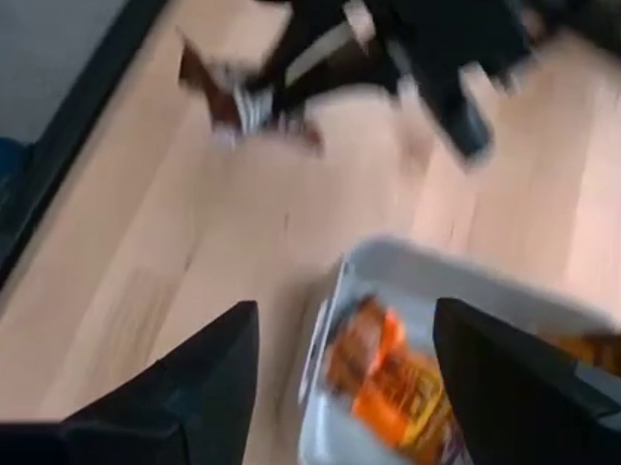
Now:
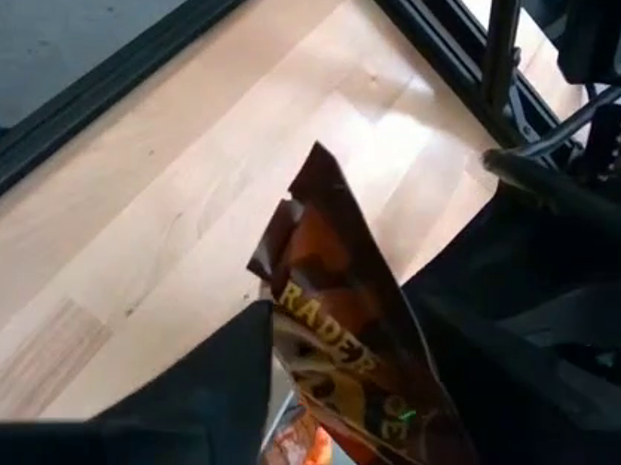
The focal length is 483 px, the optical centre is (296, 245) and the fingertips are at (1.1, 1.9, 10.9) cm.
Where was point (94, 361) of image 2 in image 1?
[173, 312]
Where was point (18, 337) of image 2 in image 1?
[106, 310]
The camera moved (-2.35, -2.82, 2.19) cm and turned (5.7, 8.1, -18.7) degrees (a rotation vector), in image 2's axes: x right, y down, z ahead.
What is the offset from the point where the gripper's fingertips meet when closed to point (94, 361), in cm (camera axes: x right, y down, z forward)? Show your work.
Same point in image 1: (173, 312)
Lens distortion: small
Corrected for the turn = (173, 312) rotated by (-5.7, -8.1, 18.7) degrees = (71, 308)
Parallax in y = 308 - 361 = -53 px
Pixels from centre = 308 - 245 = 63 px
Depth = (focal length × move down - pixels from centre × move ahead) / parallax = (483 × (-2.82) - 63 × 2.19) / (-53) = (-1362.06 - 137.97) / (-53) = -1500.03 / (-53) = 28.3 cm
Right of the camera = (x - centre x) × depth / focal length = (94 - 296) × 28.3 / 483 = -11.8 cm
Down from the camera = (y - centre y) × depth / focal length = (361 - 245) × 28.3 / 483 = 6.8 cm
Offset = (right, down, depth) - fingertips = (-11.8, 6.8, 28.3) - (1.1, 1.9, 10.9) = (-12.9, 4.9, 17.4) cm
Between the fingers? no
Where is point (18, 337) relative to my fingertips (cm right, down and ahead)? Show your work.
Same point in image 1: (106, 310)
Lens distortion: small
Corrected for the turn = (106, 310) rotated by (-5.7, -8.1, 18.7) degrees = (0, 283)
Parallax in y = 283 - 337 = -54 px
Pixels from centre = 283 - 245 = 38 px
Depth = (focal length × move down - pixels from centre × move ahead) / parallax = (483 × (-2.82) - 38 × 2.19) / (-54) = (-1362.06 - 83.22) / (-54) = -1445.28 / (-54) = 26.8 cm
Right of the camera = (x - centre x) × depth / focal length = (18 - 296) × 26.8 / 483 = -15.4 cm
Down from the camera = (y - centre y) × depth / focal length = (337 - 245) × 26.8 / 483 = 5.1 cm
Offset = (right, down, depth) - fingertips = (-15.4, 5.1, 26.8) - (1.1, 1.9, 10.9) = (-16.5, 3.2, 15.9) cm
Between the fingers? no
